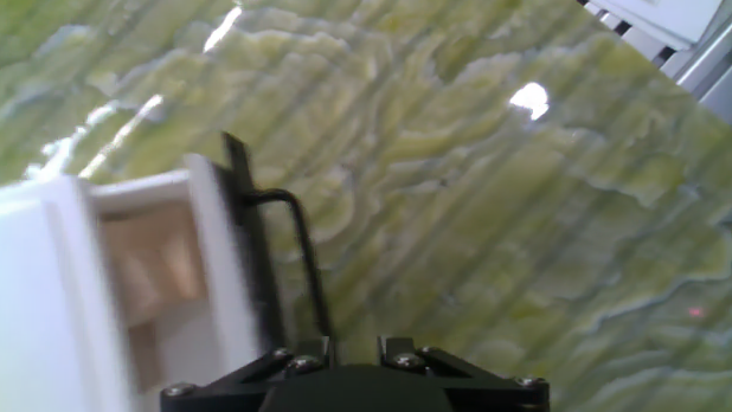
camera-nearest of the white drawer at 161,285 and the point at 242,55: The white drawer at 161,285.
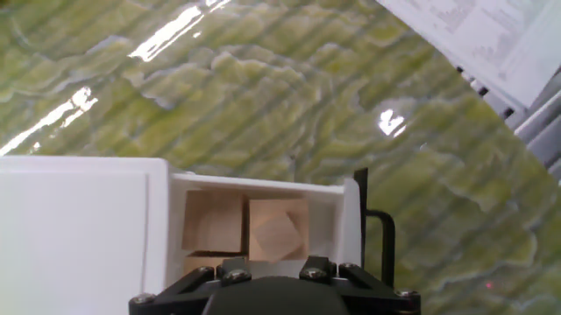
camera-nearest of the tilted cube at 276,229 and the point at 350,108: The tilted cube at 276,229.
